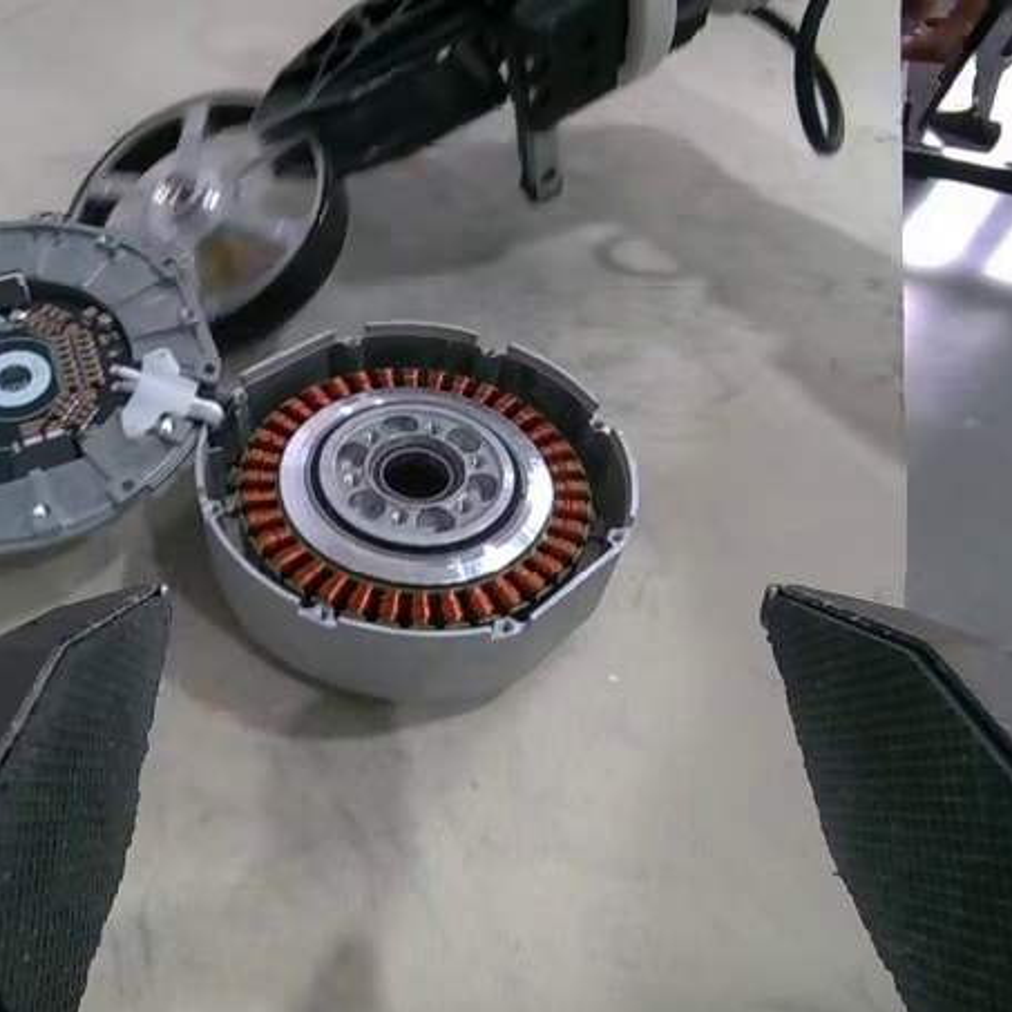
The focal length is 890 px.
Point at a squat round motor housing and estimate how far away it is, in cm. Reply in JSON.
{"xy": [418, 492], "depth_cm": 19.8}
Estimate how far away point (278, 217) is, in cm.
23.8
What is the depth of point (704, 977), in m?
0.156
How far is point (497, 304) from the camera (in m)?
0.278
